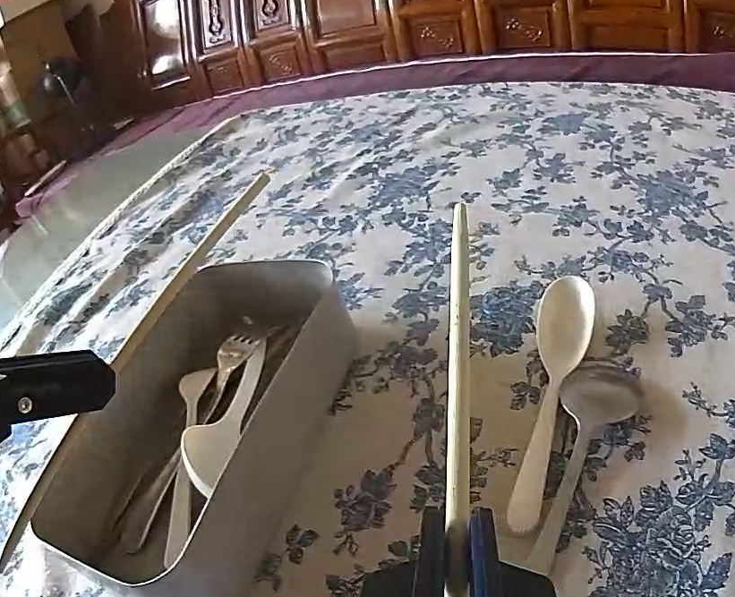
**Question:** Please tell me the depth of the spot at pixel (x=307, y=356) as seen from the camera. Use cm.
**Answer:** 28.4 centimetres.

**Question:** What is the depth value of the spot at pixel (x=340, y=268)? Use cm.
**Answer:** 41.5 centimetres.

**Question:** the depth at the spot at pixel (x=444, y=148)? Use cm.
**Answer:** 54.4 centimetres.

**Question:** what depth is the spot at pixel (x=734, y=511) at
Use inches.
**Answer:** 7.4 inches.

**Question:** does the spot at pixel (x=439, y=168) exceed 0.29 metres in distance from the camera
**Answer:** Yes.

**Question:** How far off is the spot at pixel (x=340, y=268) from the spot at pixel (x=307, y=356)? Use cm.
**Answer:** 14.1 centimetres.

